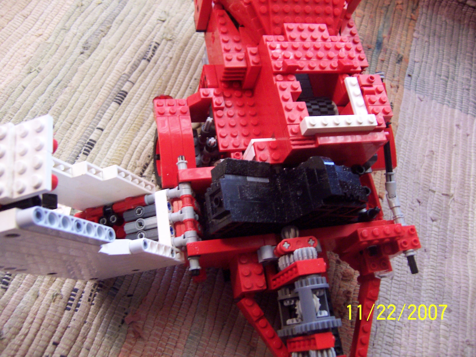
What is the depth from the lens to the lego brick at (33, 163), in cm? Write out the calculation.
Opposite edges: (34, 118), (32, 196)
True size across the line of sight ≈ 3.1 cm
Size in pixels = √((34 − 32)² + (196 − 118)²) = 78 px
Focal length ≈ 450 px
Distance = focal length × true size ÷ size in pixels = 450 × 3.1 ÷ 78 = 17.9 cm
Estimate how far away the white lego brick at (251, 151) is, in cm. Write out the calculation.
Opposite edges: (243, 159), (268, 137)
True size across the line of sight ≈ 2.3 cm
Size in pixels = √((268 − 243)² + (159 − 137)²) = 33 px
Distance = focal length × true size ÷ size in pixels = 450 × 2.3 ÷ 33 = 31.4 cm
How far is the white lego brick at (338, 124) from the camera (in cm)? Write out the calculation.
Opposite edges: (300, 126), (376, 120)
True size across the line of sight ≈ 4.8 cm
Size in pixels = √((376 − 300)² + (126 − 120)²) = 76 px
Distance = focal length × true size ÷ size in pixels = 450 × 4.8 ÷ 76 = 28.4 cm
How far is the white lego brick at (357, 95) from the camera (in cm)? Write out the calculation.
Opposite edges: (349, 76), (361, 114)
True size across the line of sight ≈ 2.6 cm
Size in pixels = √((361 − 349)² + (114 − 76)²) = 40 px
Distance = focal length × true size ÷ size in pixels = 450 × 2.6 ÷ 40 = 29.2 cm
